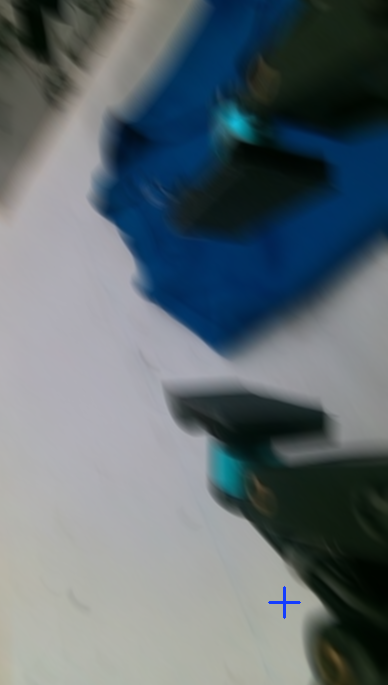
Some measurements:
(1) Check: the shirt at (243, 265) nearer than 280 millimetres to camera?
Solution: yes
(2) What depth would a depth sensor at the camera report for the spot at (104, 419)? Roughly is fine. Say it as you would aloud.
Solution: two hundred forty millimetres
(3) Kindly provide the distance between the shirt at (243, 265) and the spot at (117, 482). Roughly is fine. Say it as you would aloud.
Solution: one hundred forty-nine millimetres
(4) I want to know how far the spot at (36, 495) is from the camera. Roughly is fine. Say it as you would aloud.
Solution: two hundred sixty-nine millimetres
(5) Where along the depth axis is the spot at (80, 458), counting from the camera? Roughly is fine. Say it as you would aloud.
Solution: two hundred forty-six millimetres
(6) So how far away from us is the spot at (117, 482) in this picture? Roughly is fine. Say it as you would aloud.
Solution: two hundred fifteen millimetres
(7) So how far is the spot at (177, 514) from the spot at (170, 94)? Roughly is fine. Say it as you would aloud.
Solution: three hundred eighteen millimetres
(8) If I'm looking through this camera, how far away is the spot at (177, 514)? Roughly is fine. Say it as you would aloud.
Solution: one hundred eighty millimetres
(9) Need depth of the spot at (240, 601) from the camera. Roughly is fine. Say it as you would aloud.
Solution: one hundred forty-seven millimetres
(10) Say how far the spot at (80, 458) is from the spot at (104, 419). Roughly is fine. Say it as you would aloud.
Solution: thirty-five millimetres
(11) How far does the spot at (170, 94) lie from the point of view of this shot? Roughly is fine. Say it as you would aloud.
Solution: two hundred ninety-three millimetres
